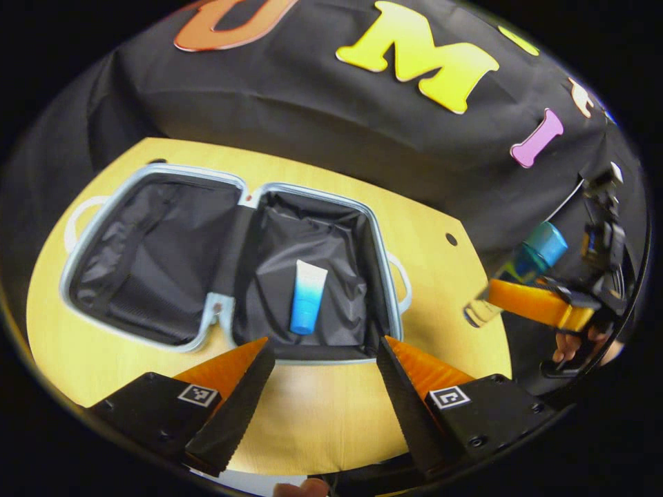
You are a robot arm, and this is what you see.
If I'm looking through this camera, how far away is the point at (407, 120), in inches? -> Close to 16.1 in.
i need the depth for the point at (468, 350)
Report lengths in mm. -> Around 374 mm.
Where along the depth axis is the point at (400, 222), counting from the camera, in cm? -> About 54.7 cm from the camera.
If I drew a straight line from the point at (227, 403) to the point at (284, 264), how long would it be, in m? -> 0.272 m
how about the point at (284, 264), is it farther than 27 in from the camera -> no
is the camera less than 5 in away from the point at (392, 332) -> no
